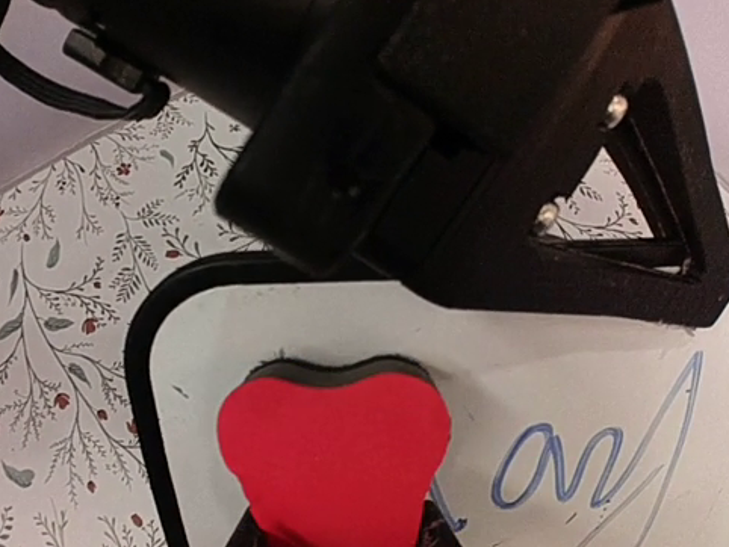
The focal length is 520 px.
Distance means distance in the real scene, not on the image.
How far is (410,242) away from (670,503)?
0.407ft

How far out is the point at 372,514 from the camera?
82mm

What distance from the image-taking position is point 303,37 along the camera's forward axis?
60mm

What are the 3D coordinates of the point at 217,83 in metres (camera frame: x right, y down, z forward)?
(-0.021, -0.027, 0.068)

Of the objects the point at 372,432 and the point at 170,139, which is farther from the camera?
the point at 170,139

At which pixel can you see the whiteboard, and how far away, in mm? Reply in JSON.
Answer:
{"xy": [697, 505], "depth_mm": 125}

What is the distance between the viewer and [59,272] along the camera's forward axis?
33.8cm

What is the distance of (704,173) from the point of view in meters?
0.083

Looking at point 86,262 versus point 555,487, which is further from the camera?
point 86,262

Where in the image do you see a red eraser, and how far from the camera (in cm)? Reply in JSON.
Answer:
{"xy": [335, 441], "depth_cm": 8.1}

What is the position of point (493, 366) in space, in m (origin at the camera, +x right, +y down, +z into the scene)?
(0.028, 0.020, 0.106)

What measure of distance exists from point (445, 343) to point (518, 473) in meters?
0.041

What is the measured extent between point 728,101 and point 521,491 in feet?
1.686

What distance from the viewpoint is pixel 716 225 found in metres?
0.089

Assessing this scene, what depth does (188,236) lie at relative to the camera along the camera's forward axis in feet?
1.196

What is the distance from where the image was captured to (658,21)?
63 mm

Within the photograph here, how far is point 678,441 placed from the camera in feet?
0.388

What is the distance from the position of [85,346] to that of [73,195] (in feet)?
0.459

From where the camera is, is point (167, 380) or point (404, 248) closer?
point (404, 248)
